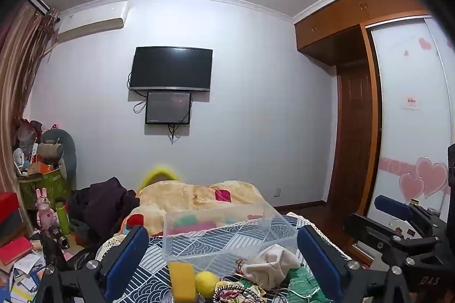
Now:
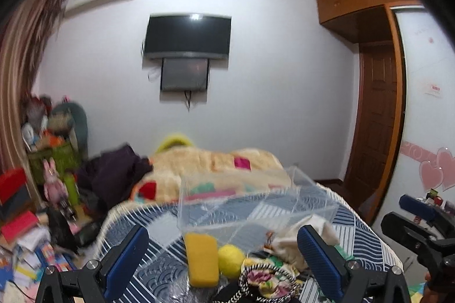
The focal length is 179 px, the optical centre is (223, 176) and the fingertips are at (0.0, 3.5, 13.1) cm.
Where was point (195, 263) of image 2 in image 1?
[176, 285]
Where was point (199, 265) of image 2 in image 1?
[180, 286]
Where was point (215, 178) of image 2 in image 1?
[196, 210]
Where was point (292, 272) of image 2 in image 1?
[257, 291]
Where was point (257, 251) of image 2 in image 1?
[230, 275]
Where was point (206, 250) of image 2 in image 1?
[185, 274]
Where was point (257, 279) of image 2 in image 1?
[227, 297]
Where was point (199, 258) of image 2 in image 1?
[180, 281]
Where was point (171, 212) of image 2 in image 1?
[157, 244]
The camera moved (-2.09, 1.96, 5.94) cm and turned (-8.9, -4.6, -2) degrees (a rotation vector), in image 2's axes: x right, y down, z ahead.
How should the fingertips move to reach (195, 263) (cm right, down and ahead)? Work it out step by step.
Match in image 1: (176, 285)
Lens distortion: too large to triangulate
Estimated depth ≈ 17.8 cm
Right of the camera ≈ -3.1 cm
Down from the camera ≈ 9.6 cm
Offset = (right, down, depth) − fingertips = (-3.1, 9.6, 17.8) − (0.0, 3.5, 13.1) = (-3.1, 6.1, 4.7) cm
Would the fingertips close on that exact spot? no
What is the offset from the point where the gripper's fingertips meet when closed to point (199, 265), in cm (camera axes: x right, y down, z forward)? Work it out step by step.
Match in image 1: (180, 286)
Lens distortion: too large to triangulate
Estimated depth ≈ 17.7 cm
Right of the camera ≈ -2.6 cm
Down from the camera ≈ 9.8 cm
Offset = (right, down, depth) − fingertips = (-2.6, 9.8, 17.7) − (0.0, 3.5, 13.1) = (-2.6, 6.3, 4.6) cm
Would the fingertips close on that exact spot? no
